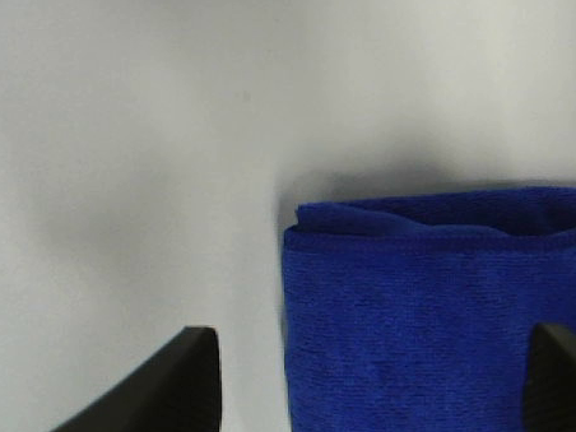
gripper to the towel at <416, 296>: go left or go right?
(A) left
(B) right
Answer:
(B) right
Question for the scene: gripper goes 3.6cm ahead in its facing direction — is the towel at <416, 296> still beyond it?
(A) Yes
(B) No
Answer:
(A) Yes
